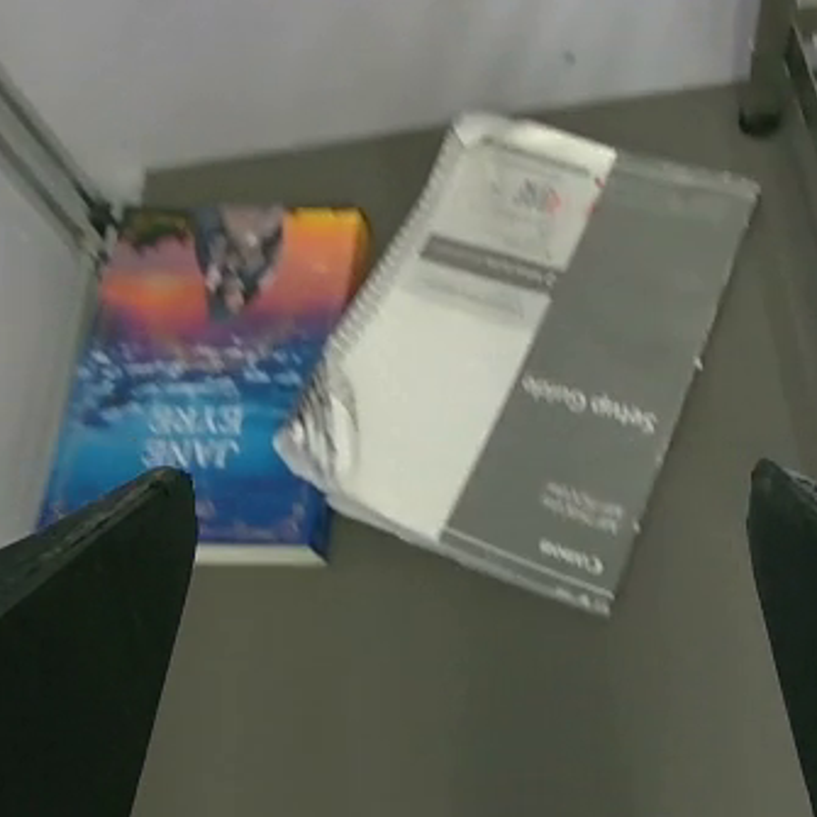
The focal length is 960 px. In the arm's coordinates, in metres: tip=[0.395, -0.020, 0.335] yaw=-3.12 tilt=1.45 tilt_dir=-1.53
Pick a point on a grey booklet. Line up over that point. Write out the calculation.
Grey booklet: pixel (488, 410)
Going straight down, the gripper lands at: (595, 805)
Gap right in the picture ≈ -0.041 m
Gap up in the picture ≈ 0.185 m
Picture right, in the arm's axes = (cos(yaw), sin(yaw)) = (cos(-3.12), sin(-3.12)) = (-1.000, -0.022)
Picture up, in the arm's axes = (-sin(yaw), cos(yaw)) = (0.022, -1.000)
Move = gap right · picture right + gap up · picture up = -0.041 · (-1.000, -0.022) + 0.185 · (0.022, -1.000) = (0.045, -0.184) m
New position = tip + move = (0.395, -0.020) + (0.045, -0.184) = (0.440, -0.204) m
Distance to move = √(0.045² + (-0.184)²) = 0.189 m
Lined up before moving (within 0.02 m)? 0.189 ≥ 0.02, so no
